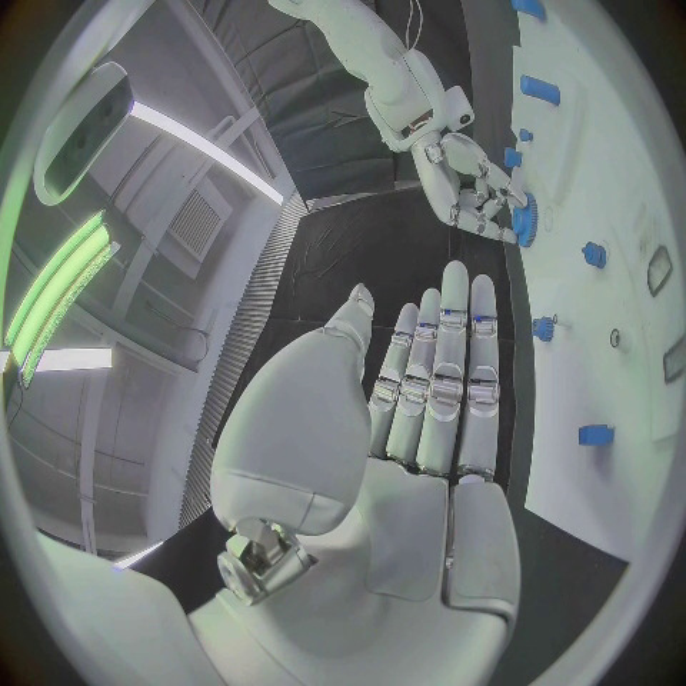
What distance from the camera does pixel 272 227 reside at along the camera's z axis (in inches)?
70.79

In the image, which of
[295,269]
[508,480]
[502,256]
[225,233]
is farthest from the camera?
[225,233]

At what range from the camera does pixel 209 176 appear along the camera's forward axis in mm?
1523

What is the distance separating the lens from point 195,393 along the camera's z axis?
4.437 ft

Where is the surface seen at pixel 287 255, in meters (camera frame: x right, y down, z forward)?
(-0.449, -0.550, 1.386)

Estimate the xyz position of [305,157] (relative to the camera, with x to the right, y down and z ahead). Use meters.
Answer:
(-0.281, -1.012, 1.070)

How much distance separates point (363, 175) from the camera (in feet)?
3.611

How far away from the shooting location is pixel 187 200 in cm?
138.0

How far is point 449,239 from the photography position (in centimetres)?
81.8

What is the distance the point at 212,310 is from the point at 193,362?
1.415 ft

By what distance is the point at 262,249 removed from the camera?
171.1cm

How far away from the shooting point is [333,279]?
107.9cm

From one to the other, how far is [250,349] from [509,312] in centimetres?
147.0

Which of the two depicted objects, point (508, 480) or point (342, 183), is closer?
point (508, 480)

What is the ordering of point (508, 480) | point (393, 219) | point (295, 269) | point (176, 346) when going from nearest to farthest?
point (508, 480)
point (393, 219)
point (295, 269)
point (176, 346)

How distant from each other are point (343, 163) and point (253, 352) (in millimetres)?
1156

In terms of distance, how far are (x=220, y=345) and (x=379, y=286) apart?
133.2 cm

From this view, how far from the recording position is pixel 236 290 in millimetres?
1603

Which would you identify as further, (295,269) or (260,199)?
(260,199)

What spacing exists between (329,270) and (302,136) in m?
0.754

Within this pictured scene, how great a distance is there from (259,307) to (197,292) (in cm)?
98.8

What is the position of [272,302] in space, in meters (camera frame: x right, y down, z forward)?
(-0.532, -0.245, 1.316)

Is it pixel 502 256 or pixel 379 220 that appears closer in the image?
pixel 502 256
